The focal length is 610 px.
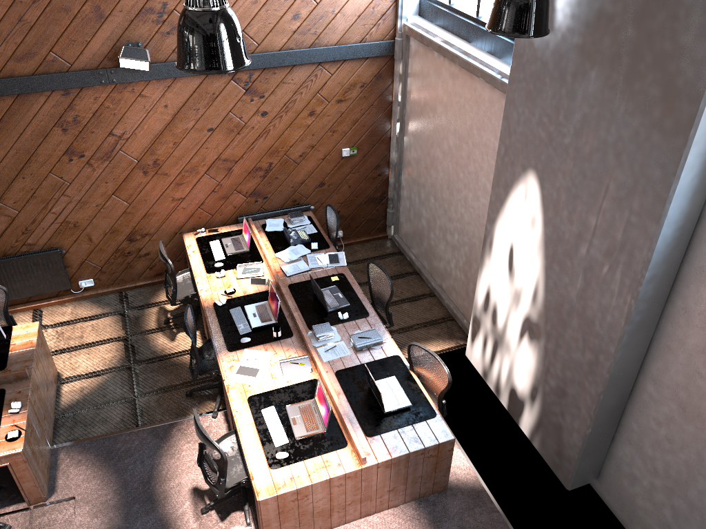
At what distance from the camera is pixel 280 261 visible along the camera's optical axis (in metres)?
7.39

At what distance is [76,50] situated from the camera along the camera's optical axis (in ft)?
21.0

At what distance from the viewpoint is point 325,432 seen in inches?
208

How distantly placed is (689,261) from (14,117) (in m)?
6.55

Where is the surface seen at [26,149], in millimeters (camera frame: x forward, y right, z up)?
(6748, -3603, 1267)

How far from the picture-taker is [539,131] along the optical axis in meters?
4.89

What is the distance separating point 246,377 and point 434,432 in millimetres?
1831

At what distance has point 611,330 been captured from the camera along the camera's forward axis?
14.9 ft

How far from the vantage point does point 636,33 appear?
3.80 meters

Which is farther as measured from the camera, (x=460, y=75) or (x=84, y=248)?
(x=84, y=248)

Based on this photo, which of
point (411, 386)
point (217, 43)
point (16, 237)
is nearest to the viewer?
point (217, 43)

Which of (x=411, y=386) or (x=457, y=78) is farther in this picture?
(x=457, y=78)

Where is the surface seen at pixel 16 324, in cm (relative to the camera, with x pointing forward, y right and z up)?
(679, -374, -67)

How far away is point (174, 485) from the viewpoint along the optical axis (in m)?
5.68

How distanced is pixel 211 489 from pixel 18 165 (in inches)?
164

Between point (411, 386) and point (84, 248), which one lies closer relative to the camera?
point (411, 386)

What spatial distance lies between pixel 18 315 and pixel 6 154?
6.95ft

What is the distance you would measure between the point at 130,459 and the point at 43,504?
810mm

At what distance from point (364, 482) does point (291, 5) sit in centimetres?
514

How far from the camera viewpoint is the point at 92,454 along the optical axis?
19.5ft

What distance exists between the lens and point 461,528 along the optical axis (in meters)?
5.36

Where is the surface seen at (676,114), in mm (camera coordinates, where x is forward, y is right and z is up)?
(3634, 1924, 891)

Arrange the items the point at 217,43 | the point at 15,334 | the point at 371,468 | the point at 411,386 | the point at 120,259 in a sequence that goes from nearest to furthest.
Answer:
the point at 217,43, the point at 371,468, the point at 411,386, the point at 15,334, the point at 120,259
